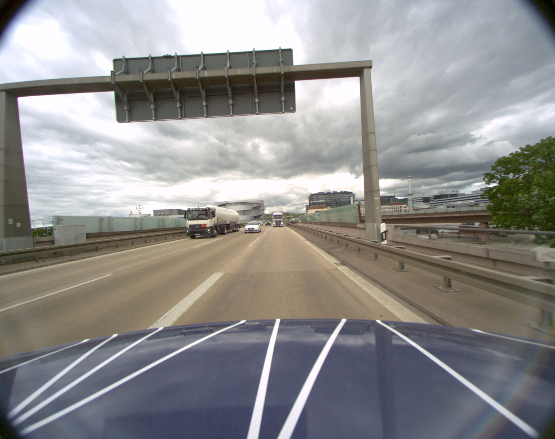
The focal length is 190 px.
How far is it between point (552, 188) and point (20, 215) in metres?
25.9

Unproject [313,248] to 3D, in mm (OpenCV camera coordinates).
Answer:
(1850, 1417, 10437)

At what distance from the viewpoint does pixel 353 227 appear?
10163mm

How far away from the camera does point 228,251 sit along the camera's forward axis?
1084cm

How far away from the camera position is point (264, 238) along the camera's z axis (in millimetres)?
16980

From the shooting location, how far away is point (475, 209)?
62023 millimetres

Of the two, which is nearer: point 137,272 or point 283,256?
point 137,272

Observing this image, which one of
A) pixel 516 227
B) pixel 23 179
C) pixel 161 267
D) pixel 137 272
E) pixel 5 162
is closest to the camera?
pixel 137 272

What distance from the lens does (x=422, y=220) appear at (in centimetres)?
7716

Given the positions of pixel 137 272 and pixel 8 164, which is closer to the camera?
pixel 137 272

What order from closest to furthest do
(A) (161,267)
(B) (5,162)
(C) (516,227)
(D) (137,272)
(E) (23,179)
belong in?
1. (D) (137,272)
2. (A) (161,267)
3. (B) (5,162)
4. (E) (23,179)
5. (C) (516,227)

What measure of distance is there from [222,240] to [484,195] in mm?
35898

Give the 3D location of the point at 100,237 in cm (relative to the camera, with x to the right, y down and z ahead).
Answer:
(-1102, 95, 1205)

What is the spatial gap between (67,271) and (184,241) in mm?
9947

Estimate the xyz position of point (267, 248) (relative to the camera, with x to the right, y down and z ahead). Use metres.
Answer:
(-0.62, 1.56, 11.19)

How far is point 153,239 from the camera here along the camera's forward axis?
17.3 m

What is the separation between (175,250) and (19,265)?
5816 millimetres

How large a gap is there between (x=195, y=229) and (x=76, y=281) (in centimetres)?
1214

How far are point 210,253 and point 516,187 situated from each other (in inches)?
1332

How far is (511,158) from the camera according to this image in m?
24.5

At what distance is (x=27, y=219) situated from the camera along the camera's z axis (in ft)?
28.1

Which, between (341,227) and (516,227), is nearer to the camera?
(341,227)

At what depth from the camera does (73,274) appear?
679cm
